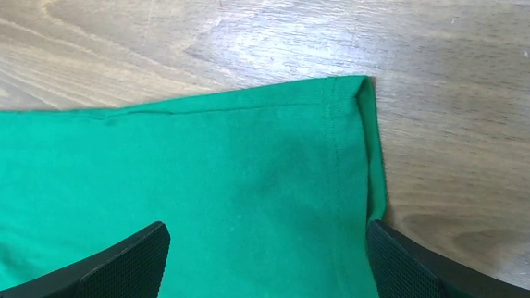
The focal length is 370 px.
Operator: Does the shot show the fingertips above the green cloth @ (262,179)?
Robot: No.
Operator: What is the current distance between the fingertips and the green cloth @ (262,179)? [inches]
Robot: 1.9 inches.
